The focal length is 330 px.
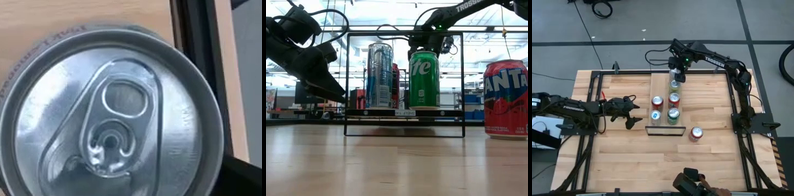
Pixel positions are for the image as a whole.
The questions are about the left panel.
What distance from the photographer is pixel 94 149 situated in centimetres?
8.6

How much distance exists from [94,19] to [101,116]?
133 millimetres

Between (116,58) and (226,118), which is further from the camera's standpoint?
(226,118)

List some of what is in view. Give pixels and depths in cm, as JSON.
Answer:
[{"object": "silver-topped can", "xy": [105, 152], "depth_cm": 8.7}]

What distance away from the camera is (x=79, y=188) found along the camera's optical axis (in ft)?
0.28

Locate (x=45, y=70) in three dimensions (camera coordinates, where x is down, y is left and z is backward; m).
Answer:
(-0.007, 0.022, -0.084)

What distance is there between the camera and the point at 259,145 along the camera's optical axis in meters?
1.14

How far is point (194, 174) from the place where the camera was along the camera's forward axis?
92 millimetres

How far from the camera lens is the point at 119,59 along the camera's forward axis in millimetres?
87

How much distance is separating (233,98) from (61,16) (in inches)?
5.42

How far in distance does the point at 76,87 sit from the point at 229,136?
0.616 ft

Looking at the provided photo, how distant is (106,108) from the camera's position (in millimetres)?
86

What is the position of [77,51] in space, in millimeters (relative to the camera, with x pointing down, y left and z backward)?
(-12, 14, -85)

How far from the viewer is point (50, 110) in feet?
0.28

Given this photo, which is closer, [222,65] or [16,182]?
[16,182]

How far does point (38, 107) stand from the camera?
8.4 cm

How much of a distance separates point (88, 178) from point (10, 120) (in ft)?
0.08
